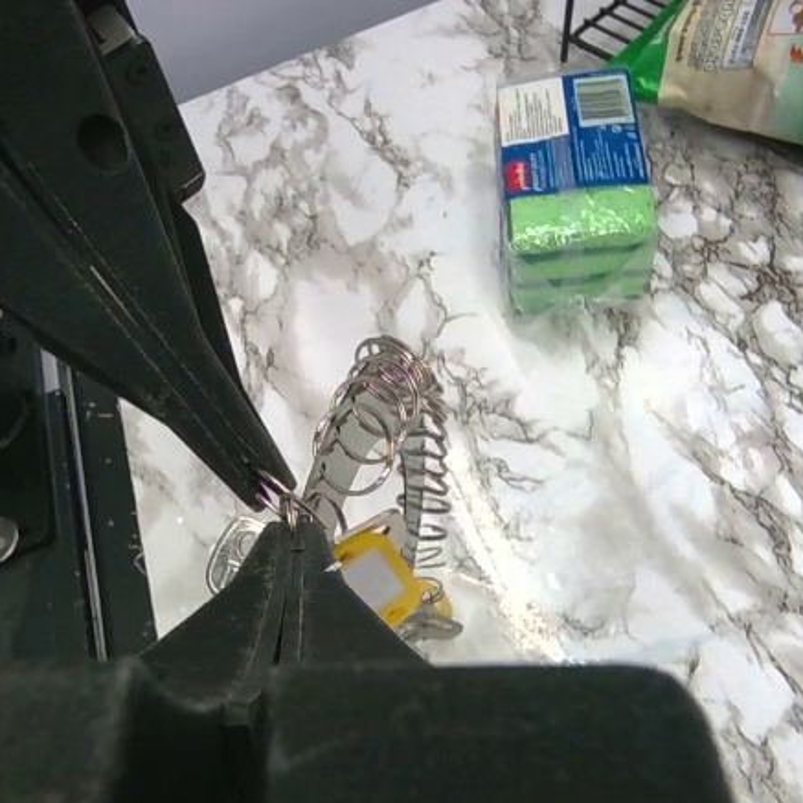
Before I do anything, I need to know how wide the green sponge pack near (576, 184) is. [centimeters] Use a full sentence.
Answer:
The true width of the green sponge pack near (576, 184) is 7.5 cm.
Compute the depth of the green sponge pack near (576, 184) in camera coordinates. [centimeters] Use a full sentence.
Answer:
From where the picture was taken, the green sponge pack near (576, 184) is about 37.5 cm away.
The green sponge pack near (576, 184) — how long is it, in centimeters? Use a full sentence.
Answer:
Based on the photo, the length of the green sponge pack near (576, 184) is estimated at 13.3 cm.
